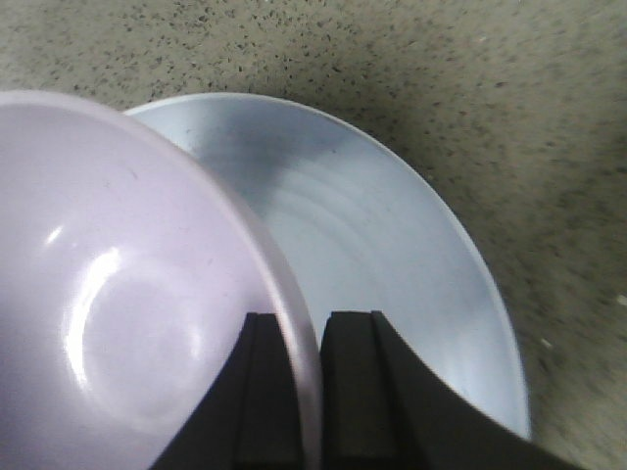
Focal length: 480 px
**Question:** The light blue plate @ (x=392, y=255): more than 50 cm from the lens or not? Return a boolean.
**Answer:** false

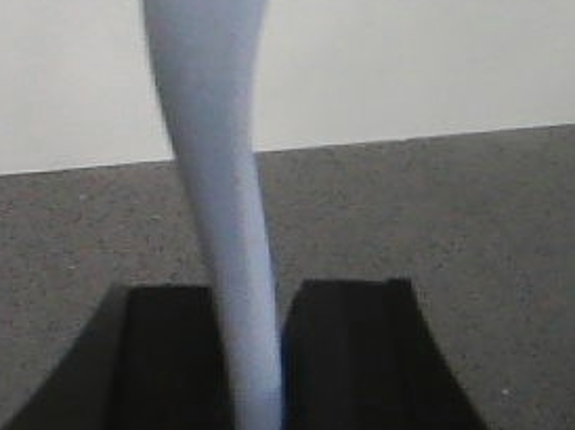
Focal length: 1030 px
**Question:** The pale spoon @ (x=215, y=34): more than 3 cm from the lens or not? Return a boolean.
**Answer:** true

